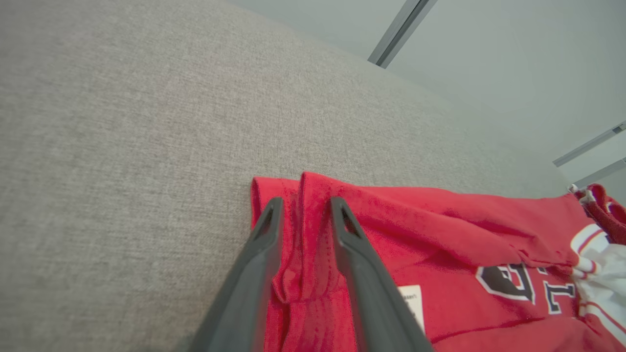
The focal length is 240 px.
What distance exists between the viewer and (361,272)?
68mm

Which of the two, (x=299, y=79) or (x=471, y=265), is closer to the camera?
(x=471, y=265)

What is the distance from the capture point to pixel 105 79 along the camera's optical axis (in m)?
0.125

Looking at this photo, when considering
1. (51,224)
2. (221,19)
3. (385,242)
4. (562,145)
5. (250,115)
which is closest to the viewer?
(51,224)

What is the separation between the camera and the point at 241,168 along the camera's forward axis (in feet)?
0.429

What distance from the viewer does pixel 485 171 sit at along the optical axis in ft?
0.879

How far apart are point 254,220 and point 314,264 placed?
3.6 cm

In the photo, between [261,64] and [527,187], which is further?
[527,187]

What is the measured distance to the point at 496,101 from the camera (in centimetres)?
76.5

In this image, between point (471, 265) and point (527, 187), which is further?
point (527, 187)

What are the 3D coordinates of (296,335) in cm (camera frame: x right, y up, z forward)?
(-0.7, -6.0, 9.3)

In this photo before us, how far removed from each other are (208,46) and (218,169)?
11.7 cm

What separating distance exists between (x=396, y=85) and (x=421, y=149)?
0.121 m

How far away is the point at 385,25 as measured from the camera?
1.831 ft

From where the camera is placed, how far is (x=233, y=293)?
2.35 inches

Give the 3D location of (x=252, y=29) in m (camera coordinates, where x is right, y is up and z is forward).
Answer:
(-0.061, 0.152, 0.230)

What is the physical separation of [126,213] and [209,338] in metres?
0.074

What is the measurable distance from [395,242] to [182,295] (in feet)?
0.347

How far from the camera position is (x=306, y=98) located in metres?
0.194

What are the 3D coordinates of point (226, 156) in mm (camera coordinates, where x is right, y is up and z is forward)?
(-48, 16, 131)

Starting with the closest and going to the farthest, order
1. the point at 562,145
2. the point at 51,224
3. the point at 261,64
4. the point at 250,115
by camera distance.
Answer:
1. the point at 51,224
2. the point at 250,115
3. the point at 261,64
4. the point at 562,145

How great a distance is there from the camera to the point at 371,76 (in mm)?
287

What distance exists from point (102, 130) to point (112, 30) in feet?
0.297
